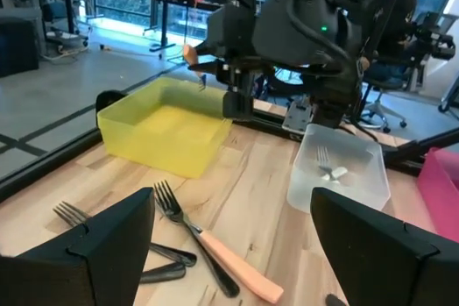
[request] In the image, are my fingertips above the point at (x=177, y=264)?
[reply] Yes.
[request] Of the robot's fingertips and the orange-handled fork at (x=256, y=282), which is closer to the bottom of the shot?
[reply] The orange-handled fork at (x=256, y=282) is closer to the bottom edge than the robot's fingertips.
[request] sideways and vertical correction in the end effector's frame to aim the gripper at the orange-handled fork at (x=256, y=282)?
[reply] Move the gripper 39 millimeters right and 170 millimeters down.
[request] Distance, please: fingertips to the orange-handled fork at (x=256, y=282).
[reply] 217 millimeters, roughly.
